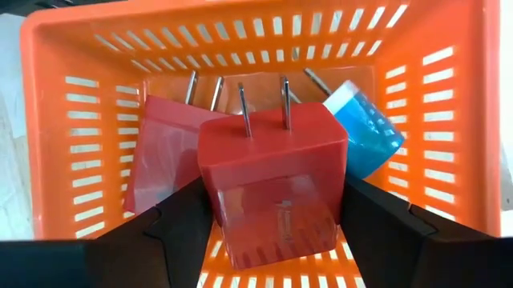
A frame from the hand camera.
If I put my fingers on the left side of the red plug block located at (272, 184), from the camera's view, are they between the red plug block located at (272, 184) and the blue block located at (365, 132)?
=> no
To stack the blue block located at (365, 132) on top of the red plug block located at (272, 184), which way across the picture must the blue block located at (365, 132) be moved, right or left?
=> left
